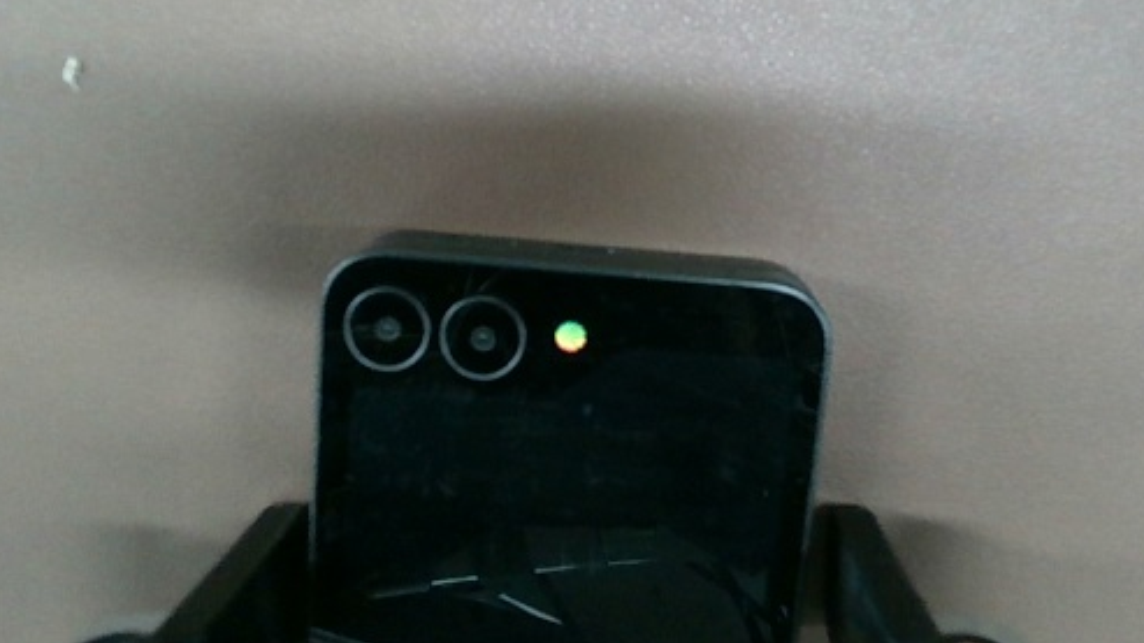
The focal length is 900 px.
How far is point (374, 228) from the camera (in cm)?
13.6
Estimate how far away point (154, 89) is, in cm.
13.2
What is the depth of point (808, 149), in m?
0.133
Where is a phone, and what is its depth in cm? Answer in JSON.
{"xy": [565, 453], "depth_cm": 12.7}
